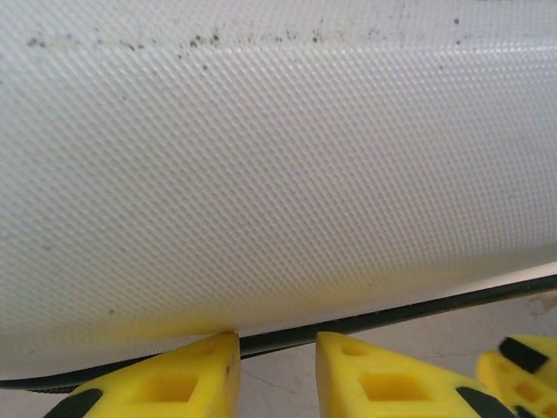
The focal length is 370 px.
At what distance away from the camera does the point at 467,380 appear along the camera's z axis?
0.214 feet

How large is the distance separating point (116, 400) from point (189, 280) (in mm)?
24

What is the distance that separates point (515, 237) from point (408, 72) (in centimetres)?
5.0

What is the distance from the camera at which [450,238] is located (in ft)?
0.267

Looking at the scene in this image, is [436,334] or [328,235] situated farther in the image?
[436,334]

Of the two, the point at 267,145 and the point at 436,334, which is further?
the point at 436,334

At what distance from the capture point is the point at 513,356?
0.628 ft

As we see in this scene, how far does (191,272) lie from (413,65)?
0.055 meters

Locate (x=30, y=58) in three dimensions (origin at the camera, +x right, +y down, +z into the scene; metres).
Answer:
(-0.035, -0.022, 0.051)

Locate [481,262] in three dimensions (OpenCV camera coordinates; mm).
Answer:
(50, 13, 90)

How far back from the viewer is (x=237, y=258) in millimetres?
71

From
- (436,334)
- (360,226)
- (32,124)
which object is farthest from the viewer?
(436,334)

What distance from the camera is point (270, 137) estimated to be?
0.203ft

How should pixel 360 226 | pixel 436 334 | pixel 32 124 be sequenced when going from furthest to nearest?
1. pixel 436 334
2. pixel 360 226
3. pixel 32 124

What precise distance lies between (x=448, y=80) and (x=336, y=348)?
0.189 ft

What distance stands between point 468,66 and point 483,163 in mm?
20

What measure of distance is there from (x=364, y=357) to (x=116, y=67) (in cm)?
6.9

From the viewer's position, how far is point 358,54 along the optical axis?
0.061m

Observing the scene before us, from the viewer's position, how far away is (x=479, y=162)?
7.3 centimetres

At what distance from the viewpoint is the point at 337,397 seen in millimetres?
65

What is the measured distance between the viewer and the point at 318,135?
64mm

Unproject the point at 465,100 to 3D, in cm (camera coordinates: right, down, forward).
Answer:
(3.5, -2.0, 6.8)
